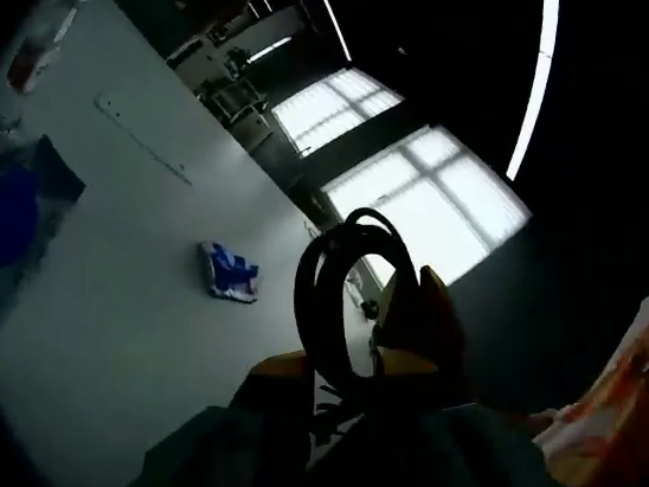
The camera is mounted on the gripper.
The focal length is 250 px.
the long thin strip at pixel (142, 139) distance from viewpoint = 352 mm
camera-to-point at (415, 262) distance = 2323 mm
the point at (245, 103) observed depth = 2826 mm
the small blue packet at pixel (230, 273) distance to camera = 407 mm
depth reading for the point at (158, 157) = 385 mm
